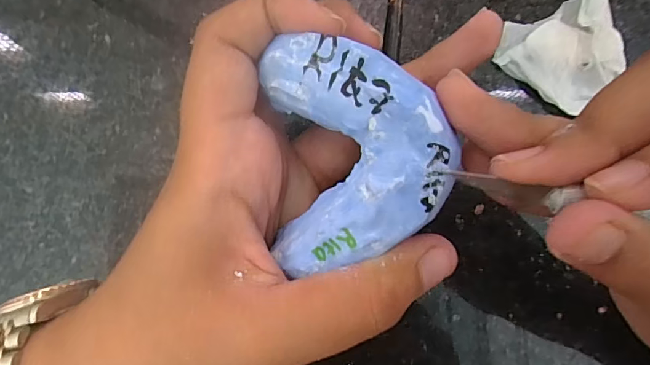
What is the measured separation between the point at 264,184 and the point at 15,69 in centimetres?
16.7

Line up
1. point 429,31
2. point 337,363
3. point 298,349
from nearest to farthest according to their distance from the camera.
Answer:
1. point 298,349
2. point 337,363
3. point 429,31

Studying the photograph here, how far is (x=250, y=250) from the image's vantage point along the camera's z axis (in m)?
0.11

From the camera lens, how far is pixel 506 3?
0.746 ft

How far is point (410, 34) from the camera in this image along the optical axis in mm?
223

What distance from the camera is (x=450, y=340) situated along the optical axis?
0.668 feet

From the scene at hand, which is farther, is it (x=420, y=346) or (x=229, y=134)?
(x=420, y=346)

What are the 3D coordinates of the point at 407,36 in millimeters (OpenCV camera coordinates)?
(40, -72, 222)

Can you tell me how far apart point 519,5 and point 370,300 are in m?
0.19

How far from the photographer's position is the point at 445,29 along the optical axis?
0.22 metres

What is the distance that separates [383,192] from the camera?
10.6 centimetres

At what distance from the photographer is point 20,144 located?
0.679ft

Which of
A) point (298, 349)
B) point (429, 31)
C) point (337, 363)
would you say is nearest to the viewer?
point (298, 349)

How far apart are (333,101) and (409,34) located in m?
0.13

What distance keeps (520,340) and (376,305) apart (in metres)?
0.14

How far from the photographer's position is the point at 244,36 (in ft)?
0.40

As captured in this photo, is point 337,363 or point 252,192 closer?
point 252,192

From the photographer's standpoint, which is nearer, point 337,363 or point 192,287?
point 192,287

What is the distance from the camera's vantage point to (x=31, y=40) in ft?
0.70

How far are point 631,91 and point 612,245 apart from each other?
36 millimetres

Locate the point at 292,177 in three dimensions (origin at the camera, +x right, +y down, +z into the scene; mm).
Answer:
(-10, -2, 135)

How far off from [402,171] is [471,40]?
4.5 centimetres

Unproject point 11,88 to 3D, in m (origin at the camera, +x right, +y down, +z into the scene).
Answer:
(-0.145, -0.043, 0.209)
